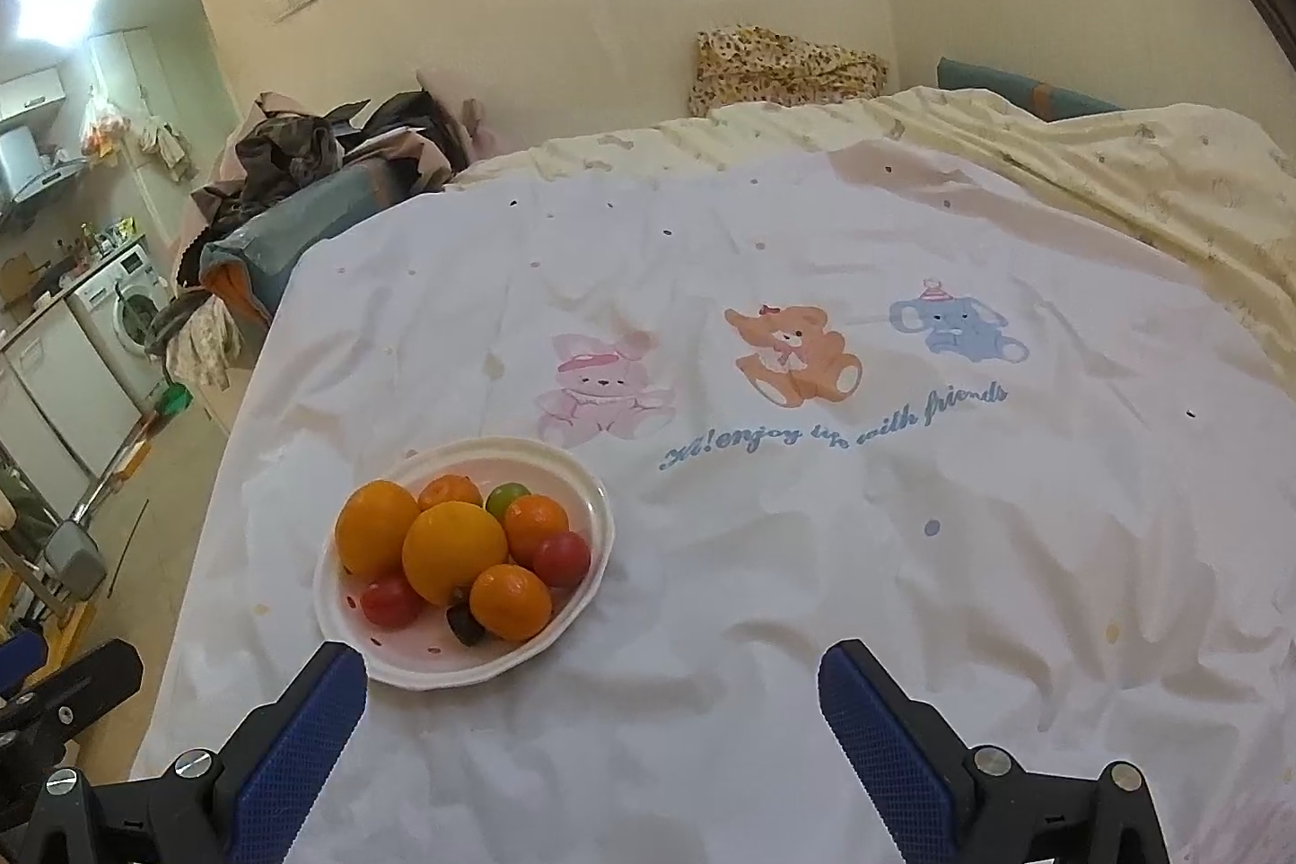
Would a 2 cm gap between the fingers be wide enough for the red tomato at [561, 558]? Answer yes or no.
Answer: no
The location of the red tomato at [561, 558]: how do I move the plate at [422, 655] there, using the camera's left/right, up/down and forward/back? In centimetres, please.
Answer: 8.3 cm right, 6.0 cm up and 0.4 cm back
